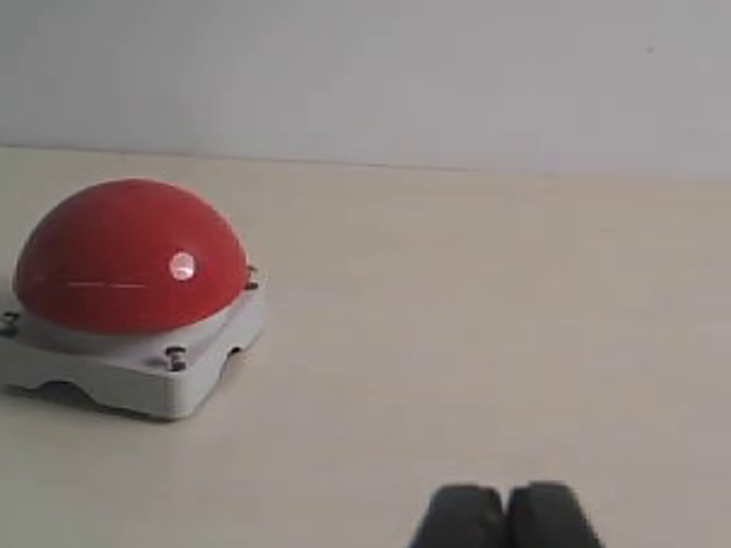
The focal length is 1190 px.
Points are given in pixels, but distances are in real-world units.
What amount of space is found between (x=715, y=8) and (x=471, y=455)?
0.314 metres

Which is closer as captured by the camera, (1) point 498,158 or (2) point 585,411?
(2) point 585,411

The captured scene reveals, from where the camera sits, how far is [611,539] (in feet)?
1.384

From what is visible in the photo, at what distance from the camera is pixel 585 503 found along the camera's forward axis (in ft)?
1.439

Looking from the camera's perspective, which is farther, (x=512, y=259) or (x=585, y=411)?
(x=512, y=259)

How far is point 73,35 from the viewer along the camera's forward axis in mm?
685

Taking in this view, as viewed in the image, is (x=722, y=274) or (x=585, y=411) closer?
(x=585, y=411)

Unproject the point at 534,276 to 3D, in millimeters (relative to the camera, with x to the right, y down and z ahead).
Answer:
(84, 1, 589)

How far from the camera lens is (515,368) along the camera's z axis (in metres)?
0.517

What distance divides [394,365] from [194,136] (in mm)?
253

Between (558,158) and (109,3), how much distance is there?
10.50 inches

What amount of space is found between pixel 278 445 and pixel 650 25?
328 millimetres

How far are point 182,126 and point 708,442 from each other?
375mm

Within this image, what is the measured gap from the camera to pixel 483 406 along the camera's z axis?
492 millimetres

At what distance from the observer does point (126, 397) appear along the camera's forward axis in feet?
1.578

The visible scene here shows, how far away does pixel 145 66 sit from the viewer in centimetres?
69.1

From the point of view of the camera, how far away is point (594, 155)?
0.691m

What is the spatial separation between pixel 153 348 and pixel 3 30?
0.289 m

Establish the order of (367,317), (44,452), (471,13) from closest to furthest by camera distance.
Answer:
(44,452) → (367,317) → (471,13)

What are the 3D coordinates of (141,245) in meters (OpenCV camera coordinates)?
(-0.086, -0.012, 0.475)

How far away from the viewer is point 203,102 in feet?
2.295

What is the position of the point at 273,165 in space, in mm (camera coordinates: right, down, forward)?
(-53, -64, 703)

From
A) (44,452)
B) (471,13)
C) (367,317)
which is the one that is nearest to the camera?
(44,452)
